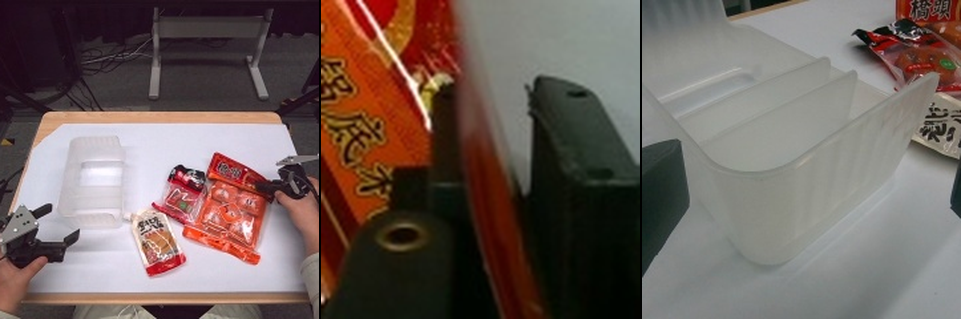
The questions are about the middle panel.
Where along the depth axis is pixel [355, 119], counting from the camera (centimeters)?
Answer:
9.4
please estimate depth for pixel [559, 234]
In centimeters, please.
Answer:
7.8
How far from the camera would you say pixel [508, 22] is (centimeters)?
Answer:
13.0
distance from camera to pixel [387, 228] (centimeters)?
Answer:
7.2
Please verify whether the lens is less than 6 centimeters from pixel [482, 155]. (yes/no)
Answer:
No
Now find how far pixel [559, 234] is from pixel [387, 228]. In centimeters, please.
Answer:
2.1
